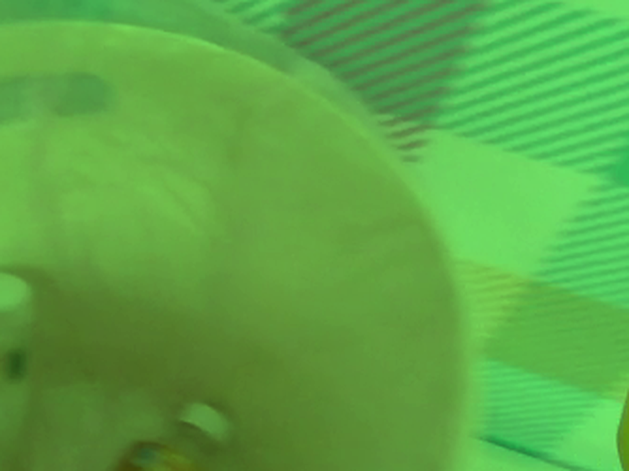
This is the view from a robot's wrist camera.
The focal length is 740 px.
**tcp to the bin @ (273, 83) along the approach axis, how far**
~232mm

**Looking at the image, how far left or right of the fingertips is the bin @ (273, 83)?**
13mm to the right

